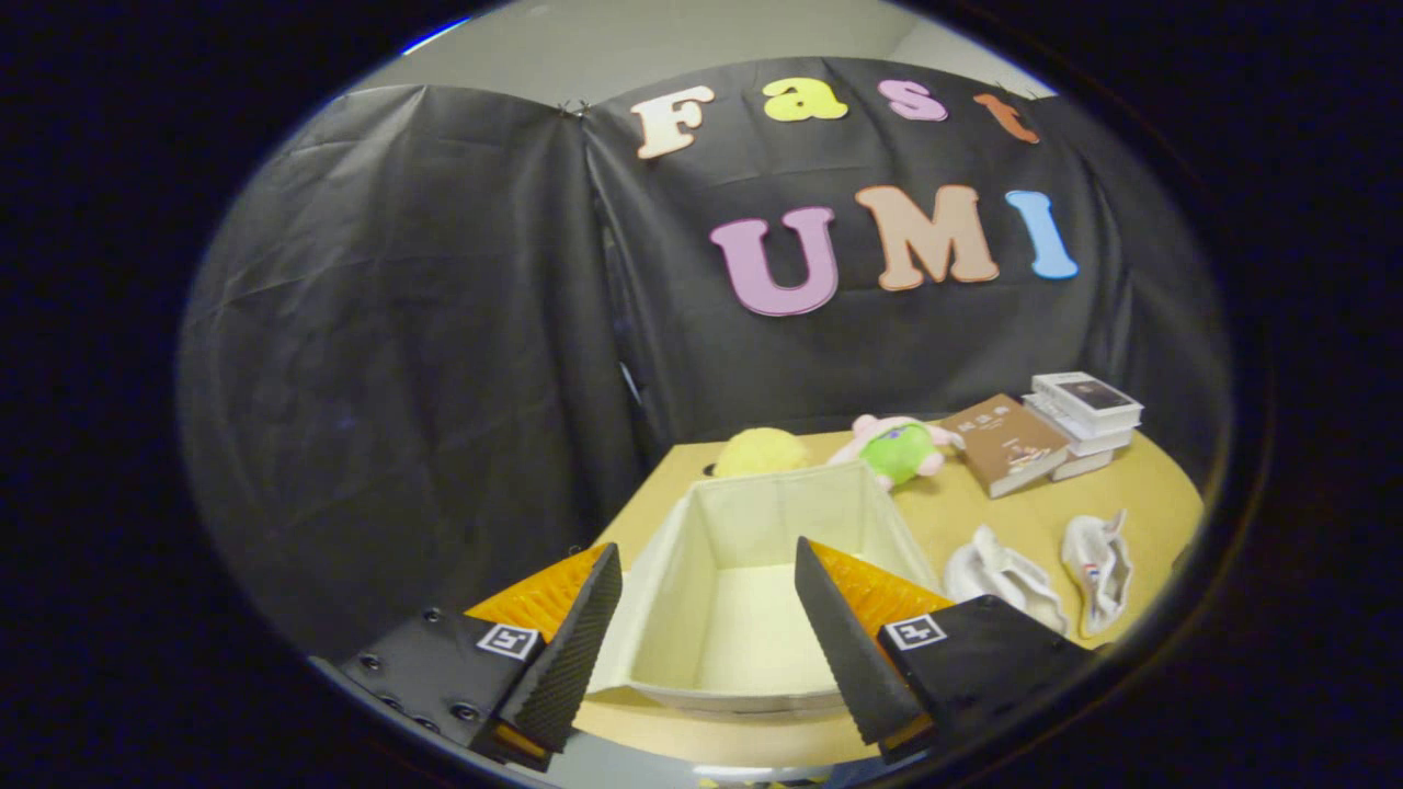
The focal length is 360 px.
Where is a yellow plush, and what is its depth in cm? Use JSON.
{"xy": [760, 452], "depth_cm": 56.2}
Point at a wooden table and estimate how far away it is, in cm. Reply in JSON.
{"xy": [965, 510], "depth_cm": 40.0}
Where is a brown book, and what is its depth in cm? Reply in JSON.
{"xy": [1003, 444], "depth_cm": 45.4}
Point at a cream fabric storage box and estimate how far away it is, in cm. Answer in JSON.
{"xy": [756, 515], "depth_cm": 37.7}
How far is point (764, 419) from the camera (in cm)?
100.5
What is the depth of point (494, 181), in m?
0.602
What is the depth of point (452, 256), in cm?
53.0
